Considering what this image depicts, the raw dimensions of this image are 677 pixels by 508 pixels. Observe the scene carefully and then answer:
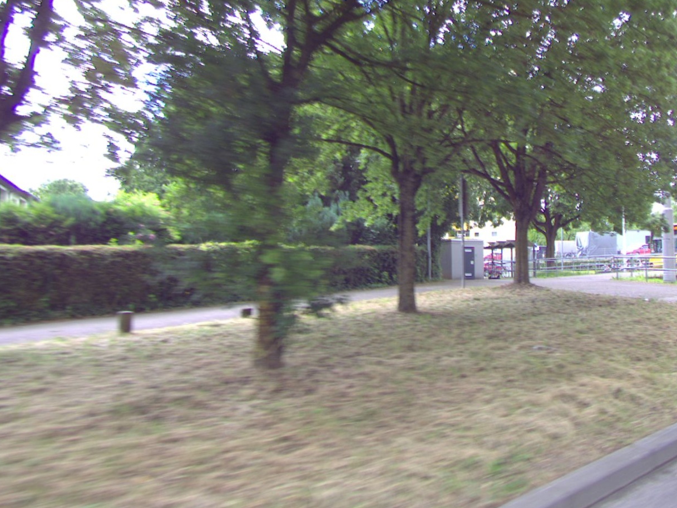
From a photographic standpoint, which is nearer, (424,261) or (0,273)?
(0,273)

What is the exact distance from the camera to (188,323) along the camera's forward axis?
9.86 metres

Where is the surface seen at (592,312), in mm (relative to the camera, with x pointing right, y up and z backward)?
(4476, -986, -9512)

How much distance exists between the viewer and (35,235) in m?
13.5

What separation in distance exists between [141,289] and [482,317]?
8.15 m

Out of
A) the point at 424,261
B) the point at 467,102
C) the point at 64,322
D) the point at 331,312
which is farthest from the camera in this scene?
the point at 424,261

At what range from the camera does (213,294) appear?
5.56 metres

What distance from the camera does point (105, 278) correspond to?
12743 mm

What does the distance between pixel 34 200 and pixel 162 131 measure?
11.4 m

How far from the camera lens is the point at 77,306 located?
1232 cm

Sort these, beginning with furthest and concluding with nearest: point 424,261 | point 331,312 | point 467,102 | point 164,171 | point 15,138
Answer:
point 424,261 → point 331,312 → point 15,138 → point 467,102 → point 164,171

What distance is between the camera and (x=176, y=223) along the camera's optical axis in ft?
16.9

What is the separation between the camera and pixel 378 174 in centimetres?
1266

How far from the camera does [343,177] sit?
80.5 feet

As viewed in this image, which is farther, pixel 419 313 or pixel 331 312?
pixel 331 312

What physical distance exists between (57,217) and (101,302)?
2.59 meters

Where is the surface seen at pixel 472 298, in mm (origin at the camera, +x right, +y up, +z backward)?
(2962, -939, -12072)

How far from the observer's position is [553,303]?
10683 millimetres

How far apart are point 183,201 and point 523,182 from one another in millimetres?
12436

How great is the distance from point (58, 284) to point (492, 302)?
9.19m

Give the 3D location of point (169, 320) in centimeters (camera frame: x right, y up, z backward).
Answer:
(-331, -124, -1120)

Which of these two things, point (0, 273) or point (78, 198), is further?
point (78, 198)

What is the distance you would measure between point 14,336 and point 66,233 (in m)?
4.96
